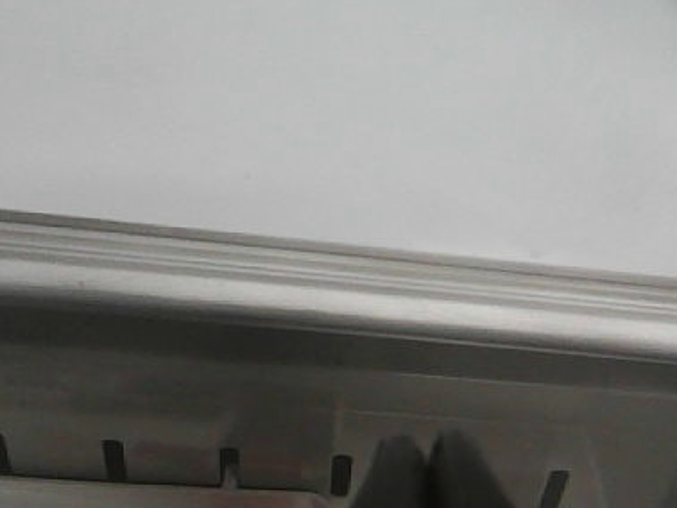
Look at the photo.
The estimated depth of pixel (276, 152) from the camera is 20.8 centimeters.
Measured in 3D, the distance from pixel (194, 383) to pixel (595, 160) is 14.8 centimeters.
From the lens, pixel (274, 417) is about 29.5 centimeters away.
The estimated depth of pixel (321, 56) from the camera is 20.9 centimeters.
